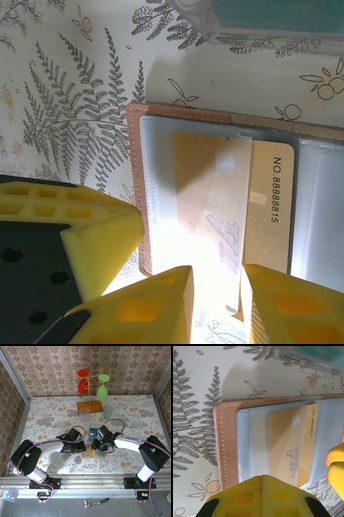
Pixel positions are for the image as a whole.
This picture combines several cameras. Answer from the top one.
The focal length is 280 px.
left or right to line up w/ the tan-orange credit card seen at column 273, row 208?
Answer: Right
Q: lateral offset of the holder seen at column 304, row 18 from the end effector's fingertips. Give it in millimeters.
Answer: Right by 24 mm
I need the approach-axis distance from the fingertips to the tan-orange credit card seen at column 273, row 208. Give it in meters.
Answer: Approx. 0.021 m
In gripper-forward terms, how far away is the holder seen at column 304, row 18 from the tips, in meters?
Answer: Approx. 0.018 m
